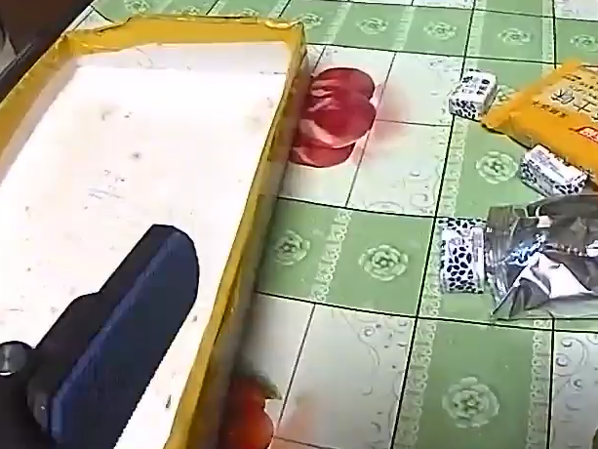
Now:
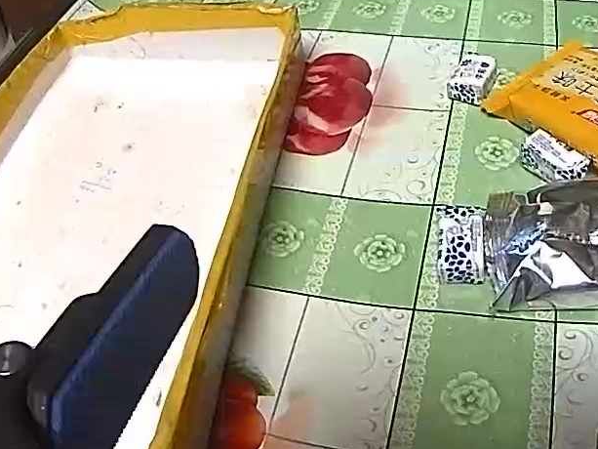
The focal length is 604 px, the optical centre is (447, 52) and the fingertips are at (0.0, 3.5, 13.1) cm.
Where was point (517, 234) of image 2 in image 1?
[517, 246]
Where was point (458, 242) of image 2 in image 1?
[460, 253]
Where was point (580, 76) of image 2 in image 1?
[578, 94]
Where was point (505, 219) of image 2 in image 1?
[505, 231]
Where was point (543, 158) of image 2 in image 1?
[542, 173]
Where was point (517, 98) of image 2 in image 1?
[517, 114]
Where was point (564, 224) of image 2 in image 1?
[562, 236]
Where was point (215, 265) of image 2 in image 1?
[226, 274]
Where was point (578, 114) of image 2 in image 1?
[575, 131]
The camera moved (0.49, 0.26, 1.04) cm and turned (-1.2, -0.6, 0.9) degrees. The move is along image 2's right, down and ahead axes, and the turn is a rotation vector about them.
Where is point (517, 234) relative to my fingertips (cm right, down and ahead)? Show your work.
In image 1: (517, 246)
Lens distortion: small
With the camera's turn undone = (517, 246) rotated by (1.2, 0.6, -0.9) degrees = (526, 231)
Shift in x = 526 - 517 = 9 px, too small to triangulate
Depth by eye: about 25.0 cm
Right of the camera: about 3.0 cm
Down from the camera: about 7.8 cm
Offset = (right, down, depth) - fingertips = (3.0, 7.8, 25.0) - (0.0, 3.5, 13.1) = (3.0, 4.3, 11.9) cm
Between the fingers? no
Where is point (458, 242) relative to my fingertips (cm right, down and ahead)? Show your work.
In image 1: (460, 253)
Lens distortion: small
With the camera's turn undone = (460, 253) rotated by (1.2, 0.6, -0.9) degrees = (469, 239)
Shift in x = 469 - 458 = 11 px
Pixels from centre = 469 - 447 = 22 px
Depth = (focal length * move right - pixels from centre * move ahead) / shift = (604 * 0.49 - 22 * 1.04) / 11 = (295.96 - 22.88) / 11 = 273.08 / 11 = 24.8 cm
Right of the camera: about 0.5 cm
Down from the camera: about 8.1 cm
Offset = (right, down, depth) - fingertips = (0.5, 8.1, 24.8) - (0.0, 3.5, 13.1) = (0.5, 4.6, 11.7) cm
Between the fingers? no
